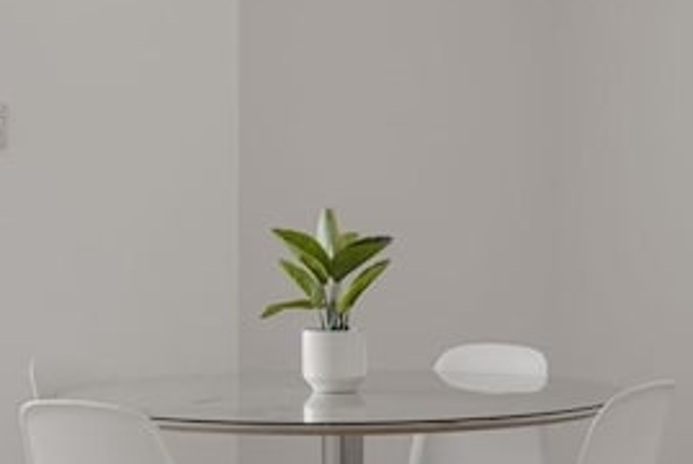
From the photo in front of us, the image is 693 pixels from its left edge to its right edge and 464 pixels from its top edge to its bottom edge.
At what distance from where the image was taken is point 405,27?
540cm

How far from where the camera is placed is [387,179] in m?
5.35

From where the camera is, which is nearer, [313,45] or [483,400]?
[483,400]

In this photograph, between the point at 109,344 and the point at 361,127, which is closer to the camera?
the point at 109,344

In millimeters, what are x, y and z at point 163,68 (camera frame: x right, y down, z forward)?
(-538, -481, 4565)

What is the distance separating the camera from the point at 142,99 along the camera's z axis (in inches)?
178

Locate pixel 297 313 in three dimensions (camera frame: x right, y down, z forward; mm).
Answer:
(-162, 269, 5116)

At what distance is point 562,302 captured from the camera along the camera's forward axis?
18.3 feet

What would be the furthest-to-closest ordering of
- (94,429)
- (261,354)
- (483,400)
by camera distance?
1. (261,354)
2. (483,400)
3. (94,429)

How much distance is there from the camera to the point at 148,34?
4540 millimetres

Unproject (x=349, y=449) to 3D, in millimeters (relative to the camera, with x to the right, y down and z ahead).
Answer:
(6, 470, 3335)

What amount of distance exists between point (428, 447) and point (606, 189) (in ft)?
5.72

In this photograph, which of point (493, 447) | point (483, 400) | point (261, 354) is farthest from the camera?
point (261, 354)

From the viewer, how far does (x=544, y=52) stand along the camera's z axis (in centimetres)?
566

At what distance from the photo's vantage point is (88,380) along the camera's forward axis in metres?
4.07

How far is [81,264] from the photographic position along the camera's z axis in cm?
442

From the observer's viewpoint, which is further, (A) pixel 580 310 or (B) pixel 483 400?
(A) pixel 580 310

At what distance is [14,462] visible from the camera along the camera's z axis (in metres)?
4.33

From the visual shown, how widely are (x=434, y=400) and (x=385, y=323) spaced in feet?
7.05

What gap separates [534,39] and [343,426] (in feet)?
10.2

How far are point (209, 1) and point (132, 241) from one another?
2.49ft

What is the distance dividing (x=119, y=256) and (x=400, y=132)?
1.30 metres

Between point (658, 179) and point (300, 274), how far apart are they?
211cm
